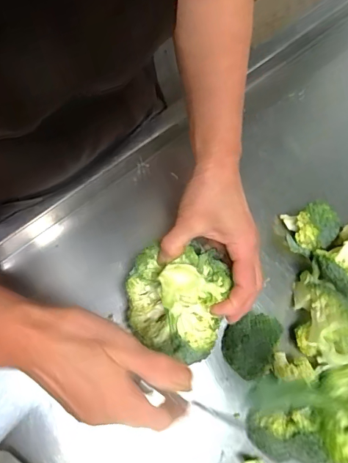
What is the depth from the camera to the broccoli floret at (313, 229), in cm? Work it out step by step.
Opposite edges: (284, 240), (339, 219)
Actual size across the line of sight ≈ 6.7 cm
Apparent size = sqrt((339 - 284)^2 + (240 - 219)^2) = 59 px
Focal length ≈ 410 px
Distance = focal length * actual size / apparent size = 410 * 6.7 / 59 = 46.6 cm
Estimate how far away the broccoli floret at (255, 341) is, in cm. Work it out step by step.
Opposite edges: (262, 312), (239, 376)
Actual size across the line of sight ≈ 7.1 cm
Apparent size = sqrt((262 - 239)^2 + (376 - 312)^2) = 68 px
Distance = focal length * actual size / apparent size = 410 * 7.1 / 68 = 42.8 cm
